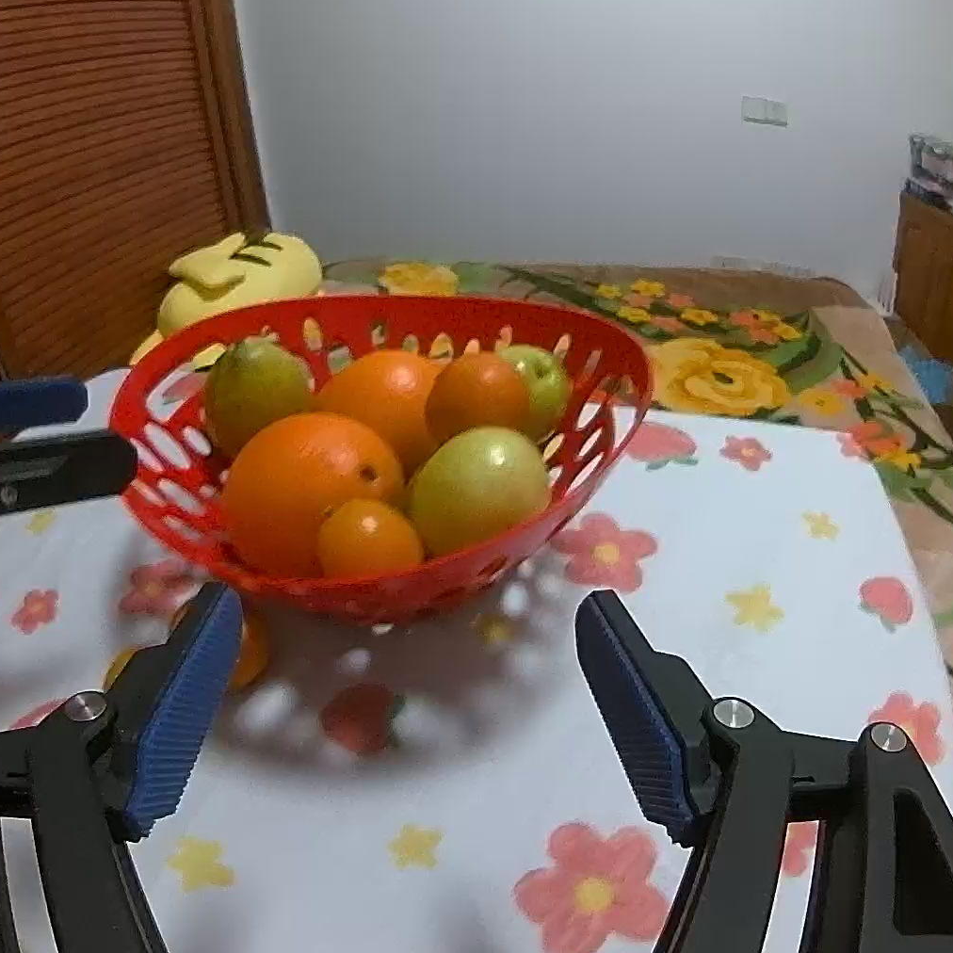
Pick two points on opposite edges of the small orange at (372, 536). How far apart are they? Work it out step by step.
Real size ~ 3.4 cm
Edge pixels: (317, 547), (414, 528)
Size in pixels = sqrt((414 - 317)**2 + (547 - 528)**2) = 99 px
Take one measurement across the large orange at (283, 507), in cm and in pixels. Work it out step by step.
Real size ~ 7.5 cm
Edge pixels: (236, 552), (369, 427)
Size in pixels = sqrt((369 - 236)**2 + (552 - 427)**2) = 183 px
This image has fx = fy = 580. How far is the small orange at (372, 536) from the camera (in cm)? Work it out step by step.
Distance from the camera = focal length * real size / size in pixels = 580 * 3.4 / 99 = 19.9 cm
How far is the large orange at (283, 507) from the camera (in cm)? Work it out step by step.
Distance from the camera = focal length * real size / size in pixels = 580 * 7.5 / 183 = 23.8 cm
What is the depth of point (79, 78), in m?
0.752
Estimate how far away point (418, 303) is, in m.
0.347
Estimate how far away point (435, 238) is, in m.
2.149
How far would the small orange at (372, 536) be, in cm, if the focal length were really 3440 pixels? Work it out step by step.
Distance from the camera = focal length * real size / size in pixels = 3440 * 3.4 / 99 = 118.1 cm
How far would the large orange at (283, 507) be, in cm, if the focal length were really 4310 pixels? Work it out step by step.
Distance from the camera = focal length * real size / size in pixels = 4310 * 7.5 / 183 = 176.6 cm
